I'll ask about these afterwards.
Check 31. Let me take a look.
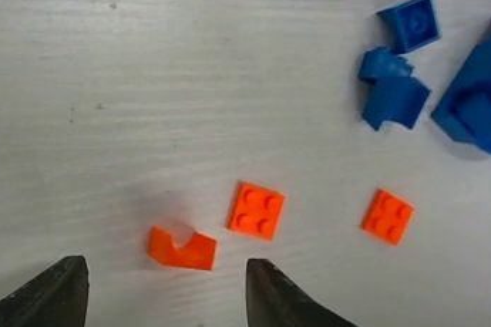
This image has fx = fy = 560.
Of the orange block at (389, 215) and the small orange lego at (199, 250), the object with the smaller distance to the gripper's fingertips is the small orange lego.
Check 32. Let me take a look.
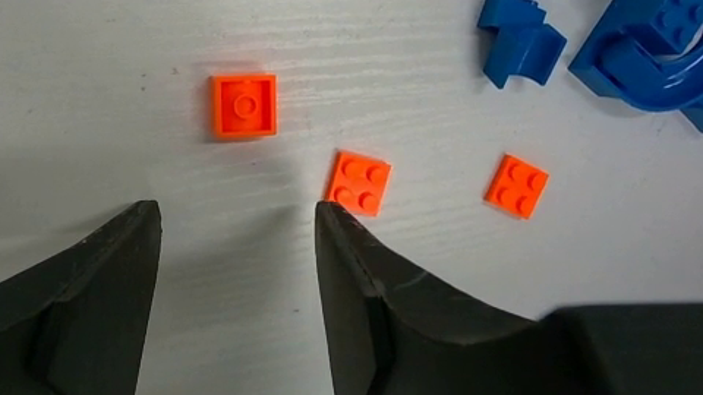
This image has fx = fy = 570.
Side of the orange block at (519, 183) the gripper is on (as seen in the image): left
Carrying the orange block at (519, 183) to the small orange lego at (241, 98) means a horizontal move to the left in the frame.
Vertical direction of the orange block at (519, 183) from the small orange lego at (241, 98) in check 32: down
